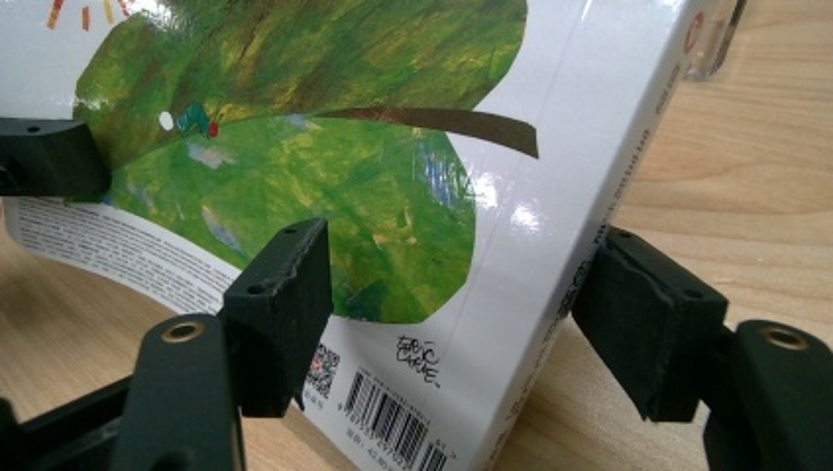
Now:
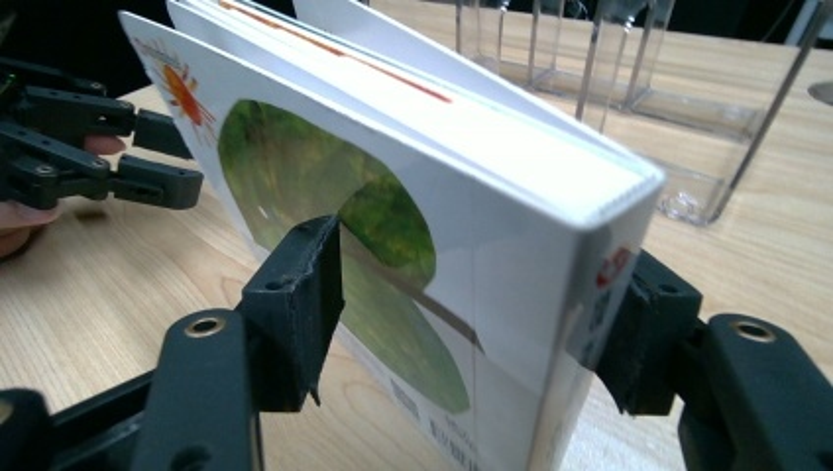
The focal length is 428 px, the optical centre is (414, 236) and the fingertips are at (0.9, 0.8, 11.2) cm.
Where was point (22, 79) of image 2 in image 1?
out of view
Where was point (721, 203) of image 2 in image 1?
[723, 48]
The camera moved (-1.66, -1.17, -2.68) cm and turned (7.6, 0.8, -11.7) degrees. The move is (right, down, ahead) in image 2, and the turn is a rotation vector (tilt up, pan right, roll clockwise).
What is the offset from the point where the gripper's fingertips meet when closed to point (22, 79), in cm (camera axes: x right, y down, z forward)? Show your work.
Same point in image 1: out of view, so can't triangulate
Depth by eye ≈ 23.0 cm
Right of the camera ≈ -21.3 cm
Down from the camera ≈ -8.5 cm
From the fingertips = (right, down, depth) − fingertips = (-21.3, -8.5, 23.0) − (0.9, 0.8, 11.2) = (-22.2, -9.3, 11.8) cm
Would closing now pinch that exact spot? no
